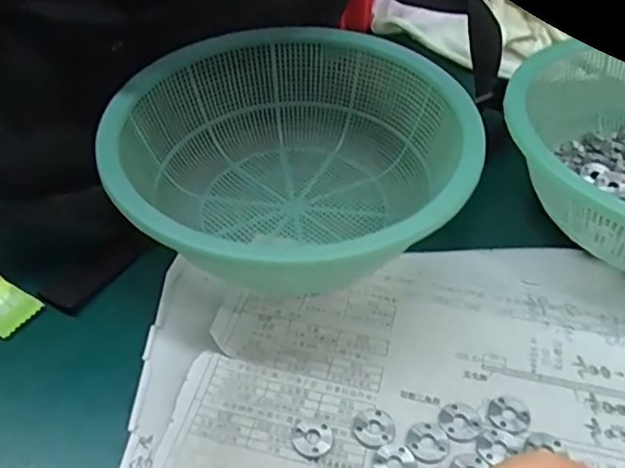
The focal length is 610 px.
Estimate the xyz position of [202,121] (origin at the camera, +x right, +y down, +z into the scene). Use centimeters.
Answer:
(-6.7, -6.9, 37.4)

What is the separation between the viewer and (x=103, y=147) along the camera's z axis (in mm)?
293

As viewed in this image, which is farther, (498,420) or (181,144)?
(181,144)

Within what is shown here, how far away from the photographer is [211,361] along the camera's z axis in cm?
27.7

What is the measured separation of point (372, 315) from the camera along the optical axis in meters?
0.30

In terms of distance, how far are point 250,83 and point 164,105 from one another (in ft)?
0.20

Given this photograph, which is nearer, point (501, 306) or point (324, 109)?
point (501, 306)

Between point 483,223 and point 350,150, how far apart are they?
0.306 feet

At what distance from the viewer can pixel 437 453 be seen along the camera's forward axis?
249mm

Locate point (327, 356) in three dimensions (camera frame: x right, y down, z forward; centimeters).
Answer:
(0.7, 5.7, 28.4)

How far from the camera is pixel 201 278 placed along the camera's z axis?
312 mm

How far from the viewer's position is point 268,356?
0.28 metres

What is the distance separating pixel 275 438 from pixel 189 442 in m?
0.04

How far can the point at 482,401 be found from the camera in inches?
10.49

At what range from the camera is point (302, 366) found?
278 mm

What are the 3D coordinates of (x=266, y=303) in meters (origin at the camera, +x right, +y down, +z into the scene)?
(-0.023, 0.035, 0.306)

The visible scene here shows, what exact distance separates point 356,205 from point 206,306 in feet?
0.37

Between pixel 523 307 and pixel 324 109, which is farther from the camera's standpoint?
pixel 324 109

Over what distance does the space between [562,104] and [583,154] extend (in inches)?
1.80

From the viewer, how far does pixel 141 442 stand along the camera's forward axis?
25.2 cm

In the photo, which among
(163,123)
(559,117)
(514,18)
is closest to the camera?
(163,123)

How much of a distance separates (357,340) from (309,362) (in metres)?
0.03

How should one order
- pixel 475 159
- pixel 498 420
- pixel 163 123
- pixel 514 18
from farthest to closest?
pixel 514 18, pixel 163 123, pixel 475 159, pixel 498 420
